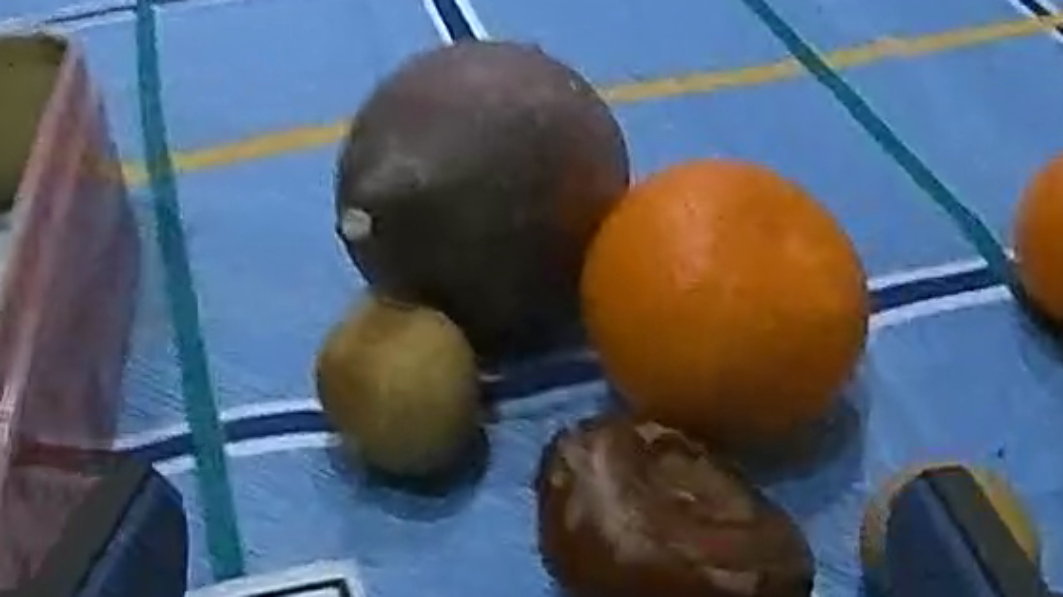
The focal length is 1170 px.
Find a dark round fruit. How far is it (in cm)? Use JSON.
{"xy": [480, 173], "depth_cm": 18.4}
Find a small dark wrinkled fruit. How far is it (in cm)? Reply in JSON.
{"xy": [670, 559], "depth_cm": 14.1}
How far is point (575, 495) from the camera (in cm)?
14.9
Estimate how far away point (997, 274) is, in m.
0.218
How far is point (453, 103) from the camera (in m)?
0.189
